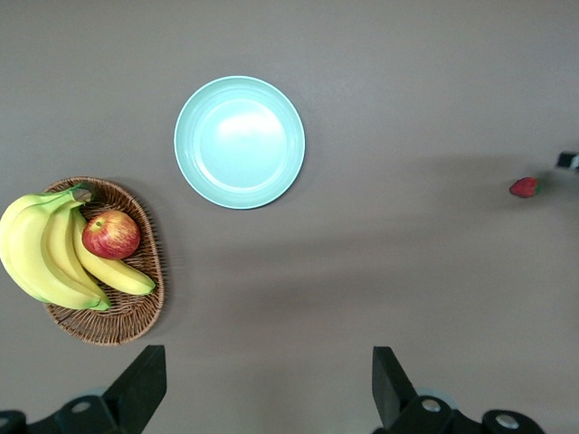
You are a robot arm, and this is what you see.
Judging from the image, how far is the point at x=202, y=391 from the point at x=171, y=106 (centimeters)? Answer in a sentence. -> distance from the point at x=202, y=391 to the point at x=171, y=106 is roughly 49.0 centimeters
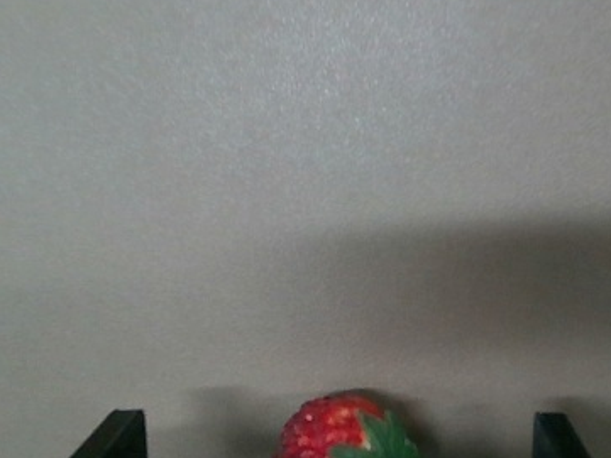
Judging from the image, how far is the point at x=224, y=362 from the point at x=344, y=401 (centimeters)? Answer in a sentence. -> distance from the point at x=224, y=362 to the point at x=344, y=401 is roughly 3.5 centimeters
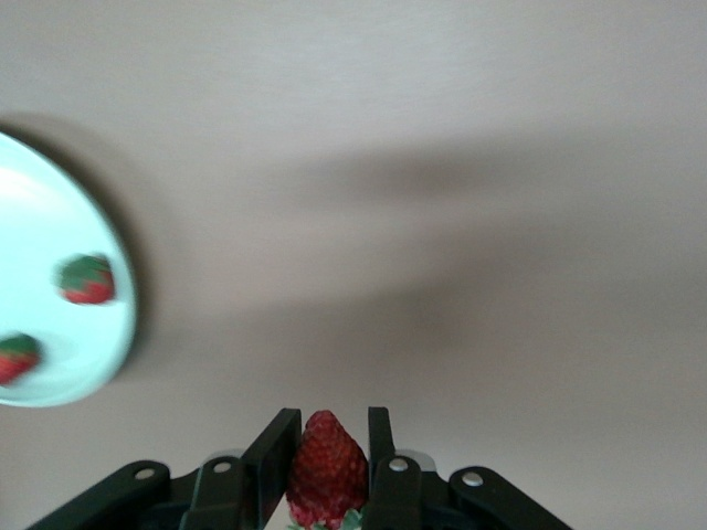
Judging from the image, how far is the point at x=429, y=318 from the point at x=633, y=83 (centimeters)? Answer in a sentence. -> distance from the point at x=429, y=318 to the point at x=633, y=83 is roughly 17.3 centimeters
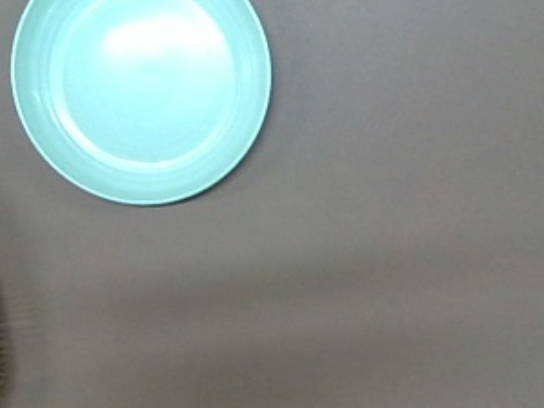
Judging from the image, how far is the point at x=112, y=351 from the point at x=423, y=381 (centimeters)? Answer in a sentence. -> distance from the point at x=112, y=351 to the point at x=423, y=381 is roughly 26.3 centimeters
